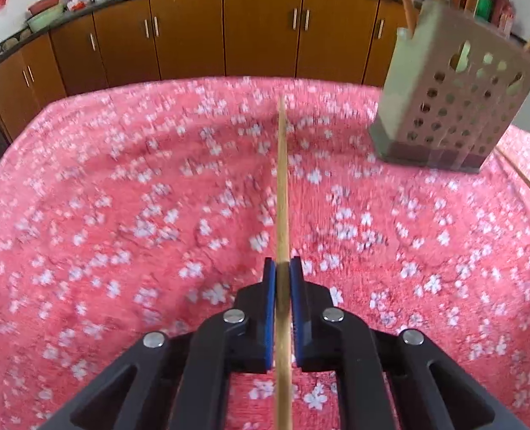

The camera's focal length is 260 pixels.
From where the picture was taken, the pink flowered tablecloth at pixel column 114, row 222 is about 0.155 m away.
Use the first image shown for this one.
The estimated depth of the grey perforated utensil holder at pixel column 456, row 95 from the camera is 0.137 m.
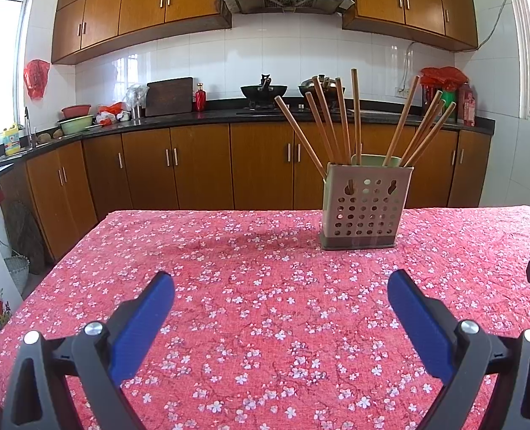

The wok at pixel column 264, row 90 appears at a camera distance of 1.444 m.
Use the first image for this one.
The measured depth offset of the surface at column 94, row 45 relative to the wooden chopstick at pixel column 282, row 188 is 0.828 m.
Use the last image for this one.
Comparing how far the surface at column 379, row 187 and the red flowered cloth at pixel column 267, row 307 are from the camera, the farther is the surface at column 379, row 187.
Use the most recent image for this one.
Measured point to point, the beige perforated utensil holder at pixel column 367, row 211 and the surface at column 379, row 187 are 0.040 m apart.
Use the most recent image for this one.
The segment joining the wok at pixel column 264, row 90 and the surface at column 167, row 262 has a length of 1.364 m.
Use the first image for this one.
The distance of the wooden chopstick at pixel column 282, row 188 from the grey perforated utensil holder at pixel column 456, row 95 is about 0.150 m.
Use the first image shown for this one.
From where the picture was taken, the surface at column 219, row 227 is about 0.156 m away.
